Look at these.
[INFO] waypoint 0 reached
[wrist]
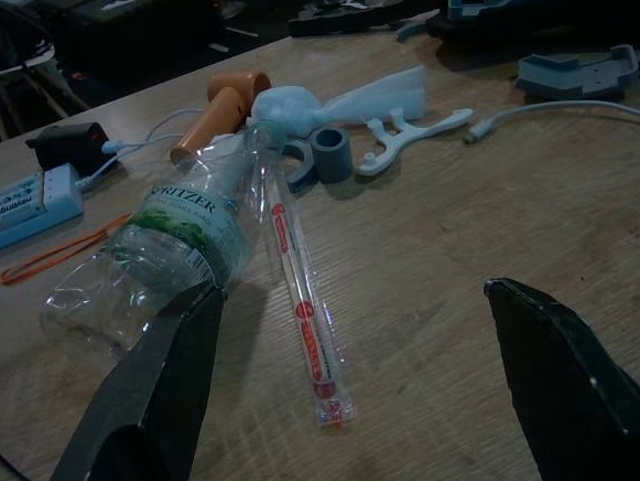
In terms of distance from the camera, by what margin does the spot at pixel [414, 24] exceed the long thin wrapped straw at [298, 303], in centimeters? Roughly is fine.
about 23 cm
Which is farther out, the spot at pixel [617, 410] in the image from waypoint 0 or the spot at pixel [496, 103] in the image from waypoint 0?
the spot at pixel [496, 103] in the image from waypoint 0
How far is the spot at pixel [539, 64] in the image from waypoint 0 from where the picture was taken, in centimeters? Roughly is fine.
about 38 cm
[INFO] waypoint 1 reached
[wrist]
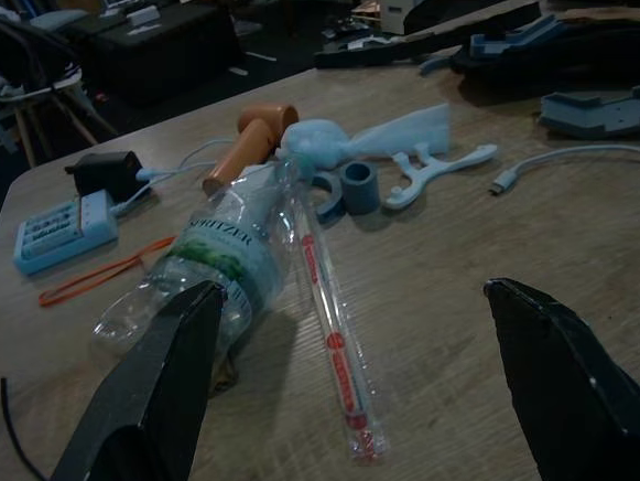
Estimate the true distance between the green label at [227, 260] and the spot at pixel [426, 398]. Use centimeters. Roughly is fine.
about 13 cm
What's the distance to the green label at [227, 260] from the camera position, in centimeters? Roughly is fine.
about 25 cm
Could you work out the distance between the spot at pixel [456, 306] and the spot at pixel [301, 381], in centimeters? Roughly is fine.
about 10 cm
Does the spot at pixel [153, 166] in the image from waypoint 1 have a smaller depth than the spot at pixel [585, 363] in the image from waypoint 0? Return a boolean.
false
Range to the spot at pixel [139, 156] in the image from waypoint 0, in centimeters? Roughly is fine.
about 43 cm
